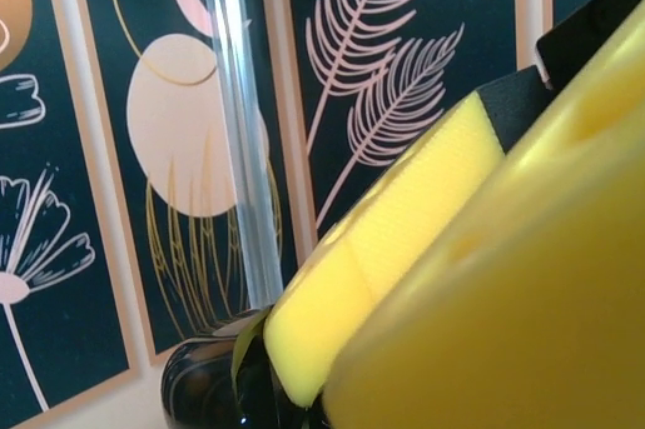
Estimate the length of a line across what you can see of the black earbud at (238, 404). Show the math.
Physical span ~ 1.7 cm
Endpoints: (169, 427), (281, 390)
Span in the image = sqrt((281 - 169)**2 + (427 - 390)**2) = 118 px
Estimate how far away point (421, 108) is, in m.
0.67
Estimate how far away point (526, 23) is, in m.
0.59
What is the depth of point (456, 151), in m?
0.09
